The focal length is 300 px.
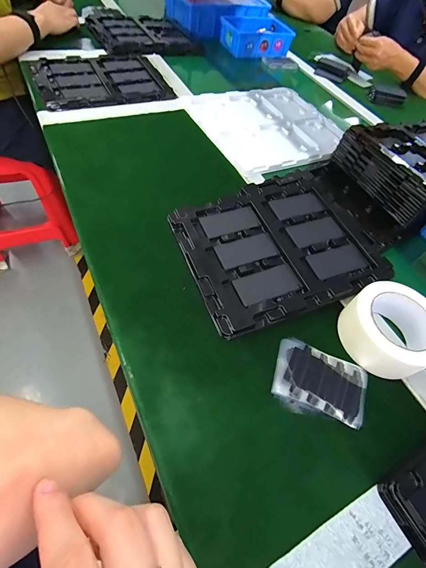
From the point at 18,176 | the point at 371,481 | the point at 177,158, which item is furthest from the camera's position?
the point at 18,176

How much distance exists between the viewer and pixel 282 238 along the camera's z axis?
45.5 centimetres

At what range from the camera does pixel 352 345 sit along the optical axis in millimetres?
361

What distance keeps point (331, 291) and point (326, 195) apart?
8.27 inches

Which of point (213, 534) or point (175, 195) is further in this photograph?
point (175, 195)

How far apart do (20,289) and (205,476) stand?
1.257 metres

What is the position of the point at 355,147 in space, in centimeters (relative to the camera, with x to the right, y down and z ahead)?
(28.5, -27.5, 59.9)

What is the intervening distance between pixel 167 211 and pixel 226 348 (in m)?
0.238

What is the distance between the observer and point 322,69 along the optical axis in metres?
0.964

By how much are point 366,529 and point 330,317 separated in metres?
0.226

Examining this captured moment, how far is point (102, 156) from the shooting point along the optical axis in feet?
1.782

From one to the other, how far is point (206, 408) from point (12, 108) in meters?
0.985

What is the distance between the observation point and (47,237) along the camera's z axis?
1.209 metres

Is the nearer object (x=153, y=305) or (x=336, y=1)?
(x=153, y=305)

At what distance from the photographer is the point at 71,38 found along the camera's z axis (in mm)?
809

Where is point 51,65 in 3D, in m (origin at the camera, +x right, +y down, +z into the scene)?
(-0.380, -0.513, 0.702)

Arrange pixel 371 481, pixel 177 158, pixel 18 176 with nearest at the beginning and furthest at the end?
1. pixel 371 481
2. pixel 177 158
3. pixel 18 176

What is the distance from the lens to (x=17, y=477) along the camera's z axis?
135 mm

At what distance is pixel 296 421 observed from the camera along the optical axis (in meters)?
0.329

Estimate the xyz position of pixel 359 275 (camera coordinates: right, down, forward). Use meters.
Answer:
(0.210, -0.012, 0.428)

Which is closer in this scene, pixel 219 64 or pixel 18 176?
pixel 219 64

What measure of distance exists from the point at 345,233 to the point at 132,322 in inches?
14.05

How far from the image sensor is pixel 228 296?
0.392 meters
